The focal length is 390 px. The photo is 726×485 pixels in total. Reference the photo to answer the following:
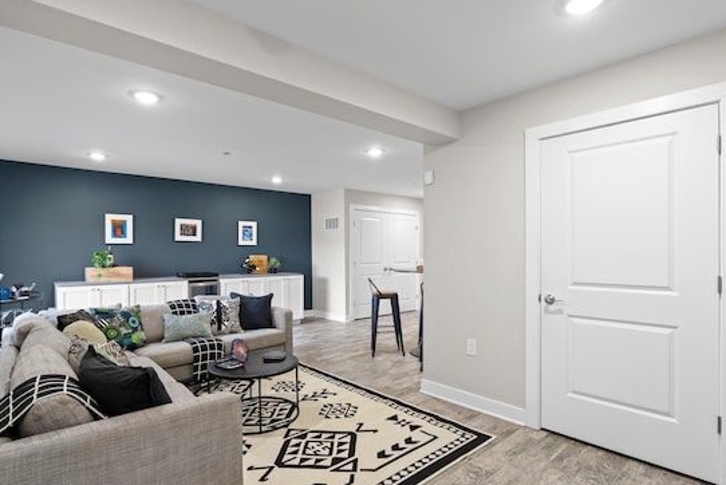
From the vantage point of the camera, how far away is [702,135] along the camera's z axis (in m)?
2.20

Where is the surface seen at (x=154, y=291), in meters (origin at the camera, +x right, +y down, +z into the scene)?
(-2.82, 0.66, 5.17)

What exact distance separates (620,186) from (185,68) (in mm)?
2546

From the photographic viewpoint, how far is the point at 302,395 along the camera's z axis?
10.9 ft

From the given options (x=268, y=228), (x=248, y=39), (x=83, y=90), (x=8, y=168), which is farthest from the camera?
(x=268, y=228)

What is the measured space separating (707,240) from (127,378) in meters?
2.93

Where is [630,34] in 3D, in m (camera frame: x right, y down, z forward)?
(1.39, -1.09, 2.17)

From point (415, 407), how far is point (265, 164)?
3.40 metres

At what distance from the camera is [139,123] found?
340cm

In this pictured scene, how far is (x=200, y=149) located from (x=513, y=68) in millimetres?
3228

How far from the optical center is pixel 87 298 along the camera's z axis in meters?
4.63

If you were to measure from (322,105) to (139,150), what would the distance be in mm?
2863

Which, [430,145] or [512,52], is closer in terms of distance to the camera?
[512,52]

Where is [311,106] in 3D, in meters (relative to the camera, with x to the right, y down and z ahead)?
(-0.33, -0.85, 2.48)

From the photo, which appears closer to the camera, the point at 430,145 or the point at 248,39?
the point at 248,39

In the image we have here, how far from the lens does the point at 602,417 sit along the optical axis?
2.52 meters

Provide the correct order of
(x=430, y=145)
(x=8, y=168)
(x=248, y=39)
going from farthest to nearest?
(x=8, y=168)
(x=430, y=145)
(x=248, y=39)

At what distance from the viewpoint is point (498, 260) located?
3.01 m

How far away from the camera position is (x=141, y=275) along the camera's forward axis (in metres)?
5.57

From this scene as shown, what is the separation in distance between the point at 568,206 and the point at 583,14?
1.15 metres

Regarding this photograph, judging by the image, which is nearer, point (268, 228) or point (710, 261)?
point (710, 261)

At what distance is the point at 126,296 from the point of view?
16.1 ft

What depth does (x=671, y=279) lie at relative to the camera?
90.6 inches
